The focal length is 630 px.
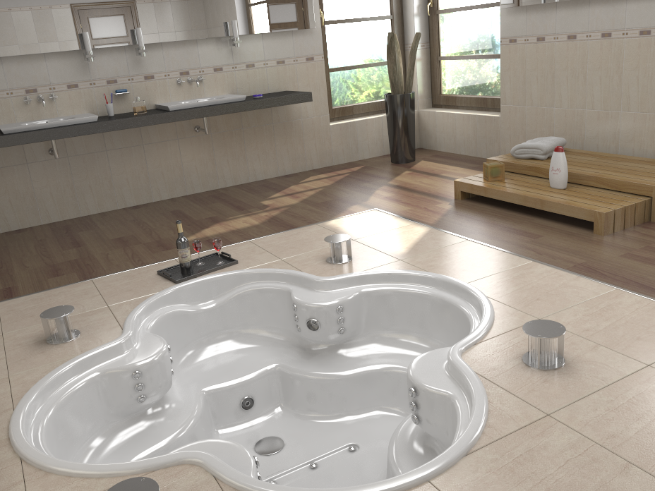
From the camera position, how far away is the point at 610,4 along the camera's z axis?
442 centimetres

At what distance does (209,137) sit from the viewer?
556cm

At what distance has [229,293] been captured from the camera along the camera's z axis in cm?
350

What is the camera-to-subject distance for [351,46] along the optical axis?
20.5 feet

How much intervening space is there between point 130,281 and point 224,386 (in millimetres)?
881

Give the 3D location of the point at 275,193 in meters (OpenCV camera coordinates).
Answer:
(-0.44, -0.44, 5.32)

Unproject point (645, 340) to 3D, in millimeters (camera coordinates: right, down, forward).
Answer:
(1213, 362, 2388)

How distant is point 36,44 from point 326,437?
3630mm

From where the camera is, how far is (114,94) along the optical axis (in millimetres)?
5020

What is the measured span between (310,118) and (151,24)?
169 centimetres

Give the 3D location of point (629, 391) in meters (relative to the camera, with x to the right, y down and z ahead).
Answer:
(1.00, 0.49, 2.08)

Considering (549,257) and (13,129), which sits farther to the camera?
(13,129)

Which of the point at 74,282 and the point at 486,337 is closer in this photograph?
the point at 486,337

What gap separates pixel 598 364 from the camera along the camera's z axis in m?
2.26

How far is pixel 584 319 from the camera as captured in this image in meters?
2.60

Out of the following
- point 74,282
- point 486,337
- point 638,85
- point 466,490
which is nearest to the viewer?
point 466,490

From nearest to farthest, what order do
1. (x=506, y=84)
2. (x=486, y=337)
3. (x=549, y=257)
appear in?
(x=486, y=337) → (x=549, y=257) → (x=506, y=84)

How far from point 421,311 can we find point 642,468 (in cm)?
156

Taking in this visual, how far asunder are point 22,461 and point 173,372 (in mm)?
964

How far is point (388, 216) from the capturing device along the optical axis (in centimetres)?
434

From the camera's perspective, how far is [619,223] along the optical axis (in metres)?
3.58

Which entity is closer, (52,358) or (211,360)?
(52,358)

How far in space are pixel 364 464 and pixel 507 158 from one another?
278 centimetres
